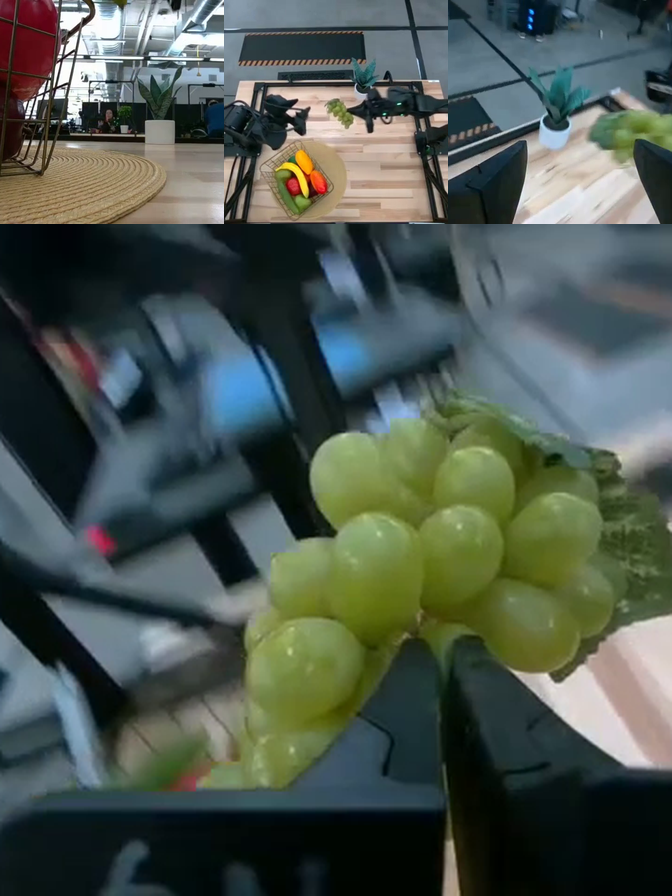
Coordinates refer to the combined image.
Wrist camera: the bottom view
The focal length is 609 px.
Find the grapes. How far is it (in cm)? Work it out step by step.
Position in the image: (435, 579)
Edges: (461, 506), (463, 603)
Size in pixels = √((463 - 461)² + (603 - 506)²) = 97 px
Actual size ≈ 1.8 cm
Depth = focal length · actual size / size in pixels = 609 · 1.8 / 97 = 11.3 cm
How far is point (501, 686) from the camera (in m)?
0.08
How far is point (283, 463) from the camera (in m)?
0.98
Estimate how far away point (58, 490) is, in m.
3.27
